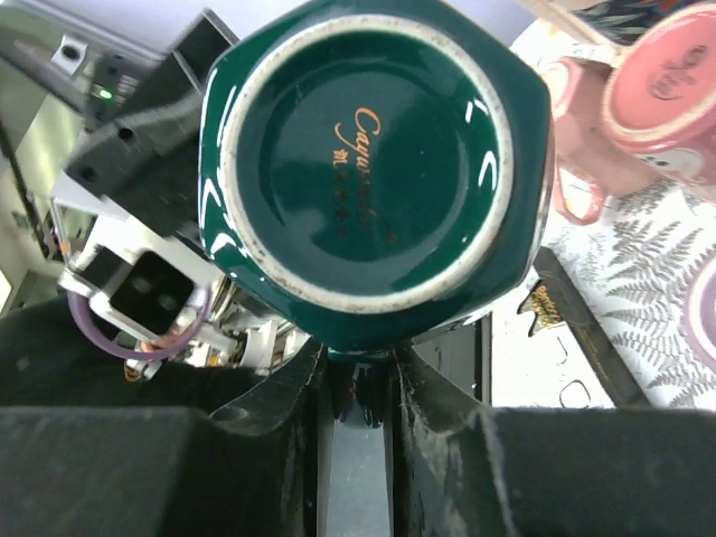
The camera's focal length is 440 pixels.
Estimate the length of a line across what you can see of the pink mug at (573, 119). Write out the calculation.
Actual size ≈ 11.8 cm
Opposite edges: (550, 65), (607, 195)
Size in pixels = √((607 - 550)² + (195 - 65)²) = 142 px
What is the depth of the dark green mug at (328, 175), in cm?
9.1
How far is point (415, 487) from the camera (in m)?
0.06
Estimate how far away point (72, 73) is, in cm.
72.4
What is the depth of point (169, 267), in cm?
26.0
